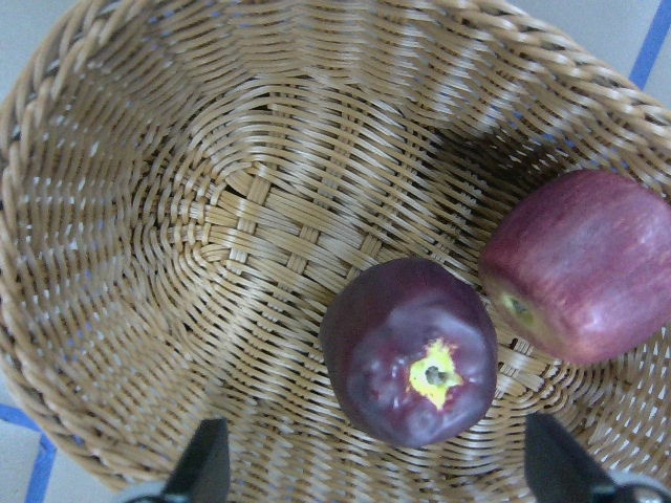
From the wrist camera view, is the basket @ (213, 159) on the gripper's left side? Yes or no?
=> yes
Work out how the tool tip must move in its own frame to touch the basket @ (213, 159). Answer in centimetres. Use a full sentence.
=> The hand-frame displacement from the fingertips to the basket @ (213, 159) is 7.2 centimetres to the left, 9.3 centimetres up and 8.6 centimetres forward.
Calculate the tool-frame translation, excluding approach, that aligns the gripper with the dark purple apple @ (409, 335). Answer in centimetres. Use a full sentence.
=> In the gripper frame, pointing the fingers straight at the dark purple apple @ (409, 335) calls for a shift of 1.4 centimetres to the right and 2.5 centimetres up.
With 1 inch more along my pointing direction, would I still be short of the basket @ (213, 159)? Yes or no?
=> yes
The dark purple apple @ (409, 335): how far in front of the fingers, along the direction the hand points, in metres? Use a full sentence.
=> To be level with the dark purple apple @ (409, 335), the gripper must still advance 0.018 metres.
